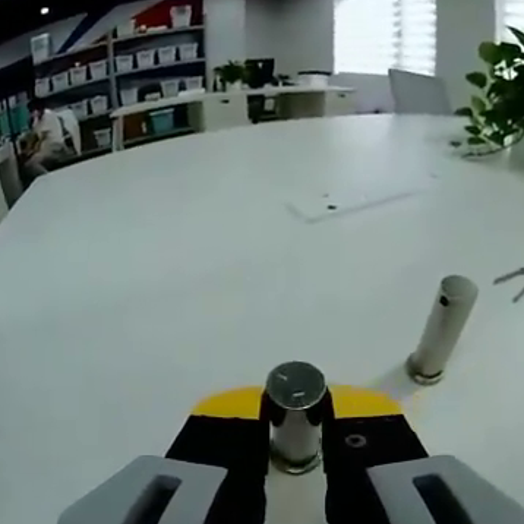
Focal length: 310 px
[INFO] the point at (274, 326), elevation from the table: 0.000 m.
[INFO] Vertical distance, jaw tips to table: 0.039 m.
